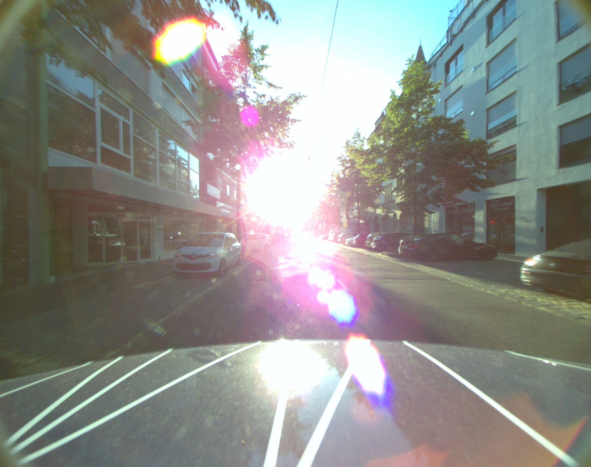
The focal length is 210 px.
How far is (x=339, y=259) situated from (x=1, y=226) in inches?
476

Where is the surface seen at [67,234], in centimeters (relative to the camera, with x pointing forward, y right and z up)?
(802, -860, -3)

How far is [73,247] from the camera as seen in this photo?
8228 millimetres

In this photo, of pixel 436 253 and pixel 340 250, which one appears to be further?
pixel 340 250

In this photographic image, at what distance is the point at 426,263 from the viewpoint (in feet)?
33.3

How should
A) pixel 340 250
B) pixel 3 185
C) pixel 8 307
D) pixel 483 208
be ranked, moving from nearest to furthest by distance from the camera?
pixel 8 307, pixel 3 185, pixel 483 208, pixel 340 250

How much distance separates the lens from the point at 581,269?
3971 mm

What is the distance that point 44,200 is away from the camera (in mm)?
5702

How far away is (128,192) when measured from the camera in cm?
683

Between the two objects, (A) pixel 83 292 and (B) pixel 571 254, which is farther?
(A) pixel 83 292

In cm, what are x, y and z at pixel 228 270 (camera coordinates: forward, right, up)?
(926, -291, -162)

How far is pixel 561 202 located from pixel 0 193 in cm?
2039

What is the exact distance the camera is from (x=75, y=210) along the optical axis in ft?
27.2

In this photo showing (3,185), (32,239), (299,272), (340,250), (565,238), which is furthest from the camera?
(340,250)

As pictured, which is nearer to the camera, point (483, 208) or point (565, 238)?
point (565, 238)

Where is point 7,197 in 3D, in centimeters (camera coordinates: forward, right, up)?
(504, -681, 85)

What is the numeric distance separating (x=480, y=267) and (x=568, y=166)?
626 cm

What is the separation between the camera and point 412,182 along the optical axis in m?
12.3

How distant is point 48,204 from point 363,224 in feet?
124

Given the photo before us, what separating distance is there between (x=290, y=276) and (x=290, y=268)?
184 centimetres

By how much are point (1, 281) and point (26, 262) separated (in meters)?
0.54

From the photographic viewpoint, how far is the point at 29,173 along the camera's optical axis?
5467 mm

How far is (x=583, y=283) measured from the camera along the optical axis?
386 centimetres
